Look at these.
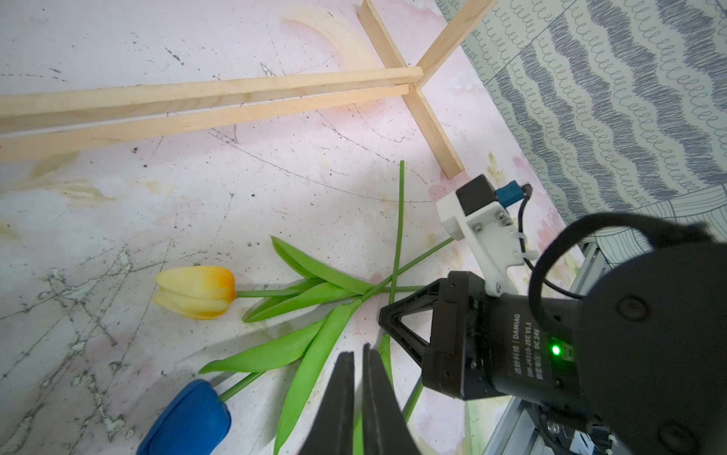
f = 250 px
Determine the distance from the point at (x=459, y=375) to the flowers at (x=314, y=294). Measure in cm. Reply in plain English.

approx 11.9 centimeters

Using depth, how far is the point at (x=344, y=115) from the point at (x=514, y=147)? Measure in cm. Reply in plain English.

Around 37.0 centimeters.

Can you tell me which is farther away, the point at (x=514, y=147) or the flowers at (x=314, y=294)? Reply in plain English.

It would be the point at (x=514, y=147).

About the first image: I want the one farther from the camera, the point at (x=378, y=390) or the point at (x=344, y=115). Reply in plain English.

Farther: the point at (x=344, y=115)

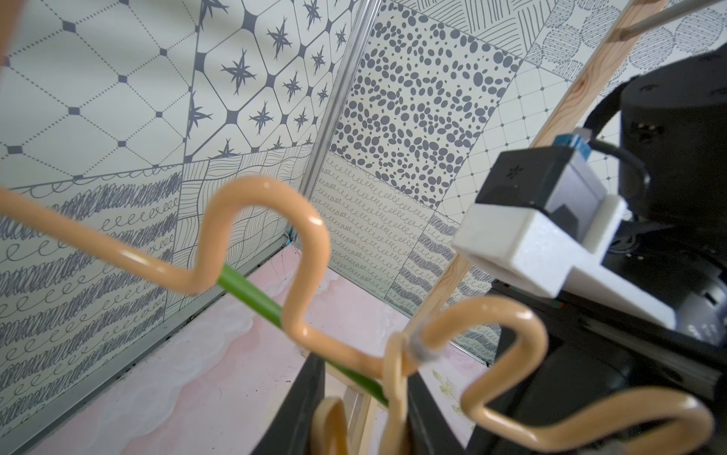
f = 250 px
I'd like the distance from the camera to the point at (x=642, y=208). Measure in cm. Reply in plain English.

The depth is 13.7 centimeters.

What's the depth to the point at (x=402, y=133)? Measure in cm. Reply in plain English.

62.3 centimeters, roughly.

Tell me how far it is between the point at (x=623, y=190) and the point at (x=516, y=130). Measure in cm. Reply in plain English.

Just about 47.4 centimeters.

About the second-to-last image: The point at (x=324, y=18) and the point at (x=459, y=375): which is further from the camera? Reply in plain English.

The more distant is the point at (x=324, y=18).

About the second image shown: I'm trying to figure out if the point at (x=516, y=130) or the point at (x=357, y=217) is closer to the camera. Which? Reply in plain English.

Looks like the point at (x=516, y=130).

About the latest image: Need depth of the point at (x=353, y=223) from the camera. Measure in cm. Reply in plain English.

The depth is 73.5 centimeters.

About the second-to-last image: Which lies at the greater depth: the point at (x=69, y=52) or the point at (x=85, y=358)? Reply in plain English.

Looks like the point at (x=69, y=52).

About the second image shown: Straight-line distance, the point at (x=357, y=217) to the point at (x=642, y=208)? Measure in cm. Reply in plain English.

Close to 60.8 centimeters.

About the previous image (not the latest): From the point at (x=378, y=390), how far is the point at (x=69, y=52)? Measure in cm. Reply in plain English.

I get 30.4 centimeters.

